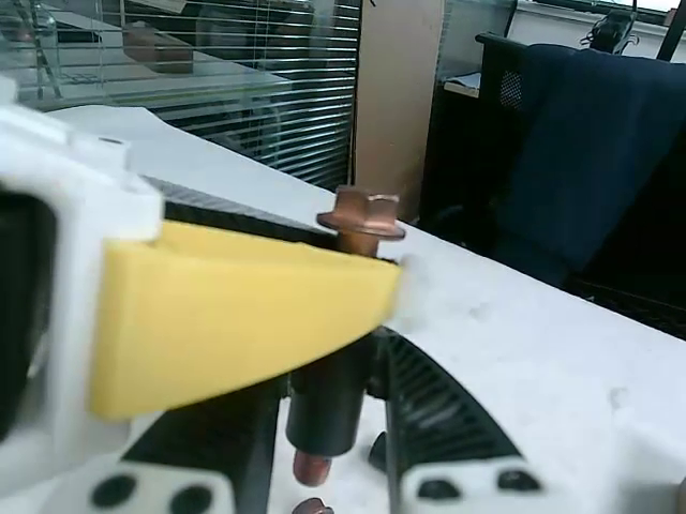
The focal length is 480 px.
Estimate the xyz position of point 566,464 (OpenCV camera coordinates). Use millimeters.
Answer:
(117, 114, 267)

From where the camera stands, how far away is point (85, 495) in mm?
70

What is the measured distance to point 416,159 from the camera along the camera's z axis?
4.664 feet

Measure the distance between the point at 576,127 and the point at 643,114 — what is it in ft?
0.196

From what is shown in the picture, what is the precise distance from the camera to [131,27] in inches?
32.19

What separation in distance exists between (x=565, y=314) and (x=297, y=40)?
91.1 centimetres

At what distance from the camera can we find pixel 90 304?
0.217 feet

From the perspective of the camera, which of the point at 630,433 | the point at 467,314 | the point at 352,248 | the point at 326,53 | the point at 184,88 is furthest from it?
the point at 326,53

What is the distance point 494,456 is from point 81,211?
72 mm

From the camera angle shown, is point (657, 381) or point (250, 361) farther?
point (657, 381)

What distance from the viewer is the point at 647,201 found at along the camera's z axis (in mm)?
529

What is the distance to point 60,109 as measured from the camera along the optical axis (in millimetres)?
735

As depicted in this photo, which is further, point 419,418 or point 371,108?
point 371,108

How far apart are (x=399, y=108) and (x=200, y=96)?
1.713ft

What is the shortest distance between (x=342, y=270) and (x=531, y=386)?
0.878 ft

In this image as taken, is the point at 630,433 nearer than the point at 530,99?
Yes

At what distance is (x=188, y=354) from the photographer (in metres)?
0.071

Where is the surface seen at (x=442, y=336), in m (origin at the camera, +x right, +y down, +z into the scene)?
(0.065, 0.059, 0.356)

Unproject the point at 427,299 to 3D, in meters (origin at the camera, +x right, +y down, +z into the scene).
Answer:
(0.061, 0.035, 0.400)

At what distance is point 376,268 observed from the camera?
108mm

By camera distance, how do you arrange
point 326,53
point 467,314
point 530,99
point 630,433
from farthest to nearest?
point 326,53, point 530,99, point 467,314, point 630,433

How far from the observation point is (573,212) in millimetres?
512
